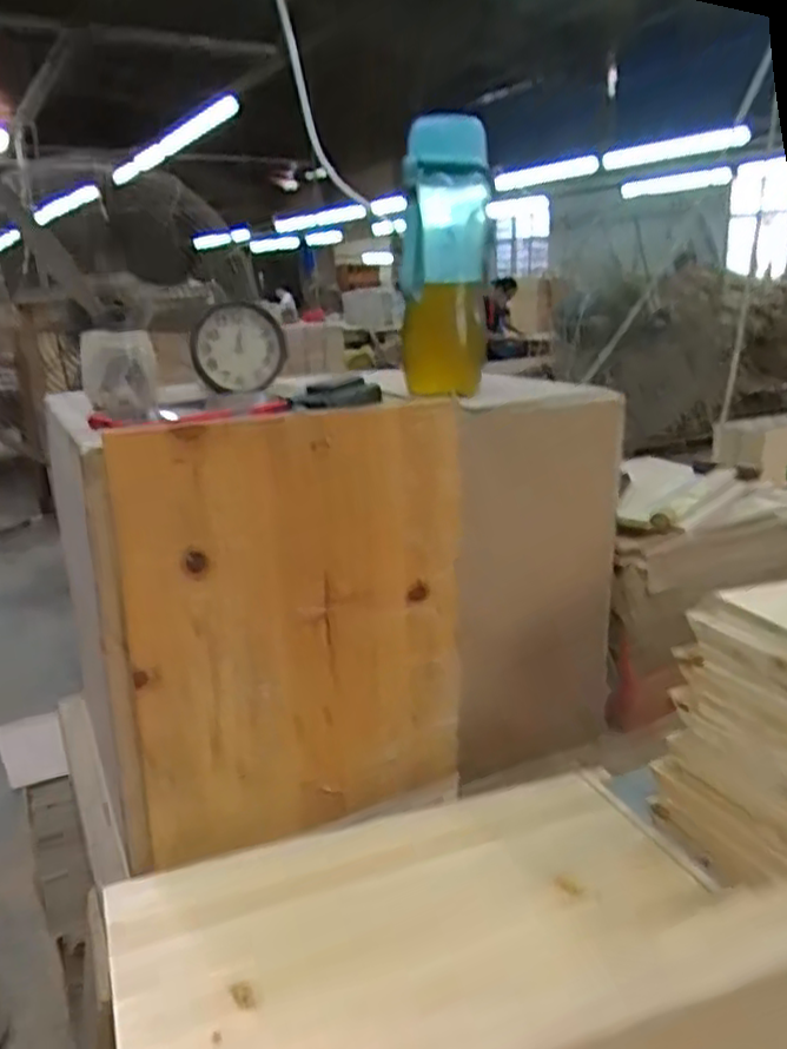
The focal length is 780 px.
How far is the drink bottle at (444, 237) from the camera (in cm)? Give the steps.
Endpoints: (449, 113), (440, 397)
Physical span ≈ 26.2 cm
Apparent span = √((449 - 440)² + (397 - 113)²) = 284 px
Depth = focal length · physical span / apparent span = 780 · 26.2 / 284 = 72.0 cm
